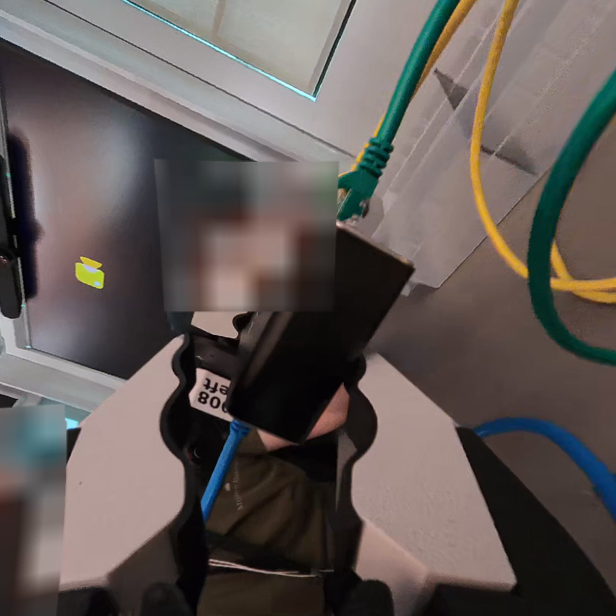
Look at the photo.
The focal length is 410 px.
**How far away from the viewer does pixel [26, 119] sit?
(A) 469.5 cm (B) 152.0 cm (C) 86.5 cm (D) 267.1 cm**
B

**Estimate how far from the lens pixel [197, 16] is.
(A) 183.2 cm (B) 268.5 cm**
B

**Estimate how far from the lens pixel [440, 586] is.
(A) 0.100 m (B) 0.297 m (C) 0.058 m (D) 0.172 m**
C

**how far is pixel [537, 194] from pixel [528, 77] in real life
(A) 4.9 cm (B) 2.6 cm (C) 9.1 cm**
C

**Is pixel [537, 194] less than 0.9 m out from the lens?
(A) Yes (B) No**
A

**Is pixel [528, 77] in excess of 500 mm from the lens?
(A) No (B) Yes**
A

